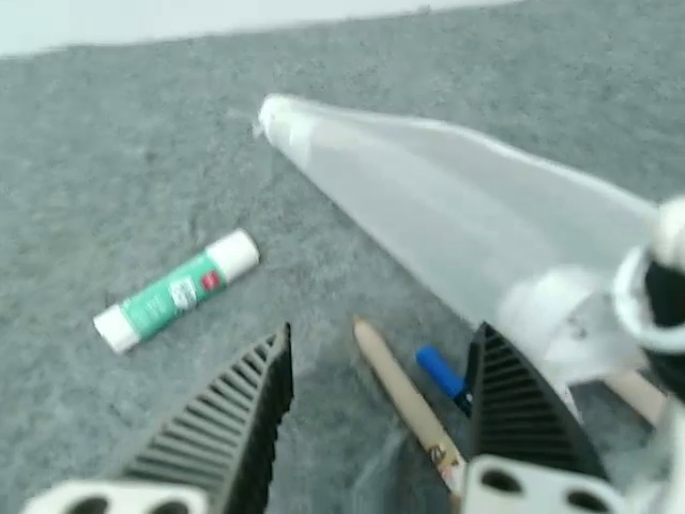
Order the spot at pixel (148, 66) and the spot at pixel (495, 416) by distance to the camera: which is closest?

spot at pixel (495, 416)

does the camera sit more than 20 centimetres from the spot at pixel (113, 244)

Yes.

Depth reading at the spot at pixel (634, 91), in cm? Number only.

35.2

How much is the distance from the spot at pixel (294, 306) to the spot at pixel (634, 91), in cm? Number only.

30.0

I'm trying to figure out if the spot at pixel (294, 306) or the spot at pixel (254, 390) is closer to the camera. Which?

spot at pixel (254, 390)

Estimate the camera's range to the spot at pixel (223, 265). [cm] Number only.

24.2

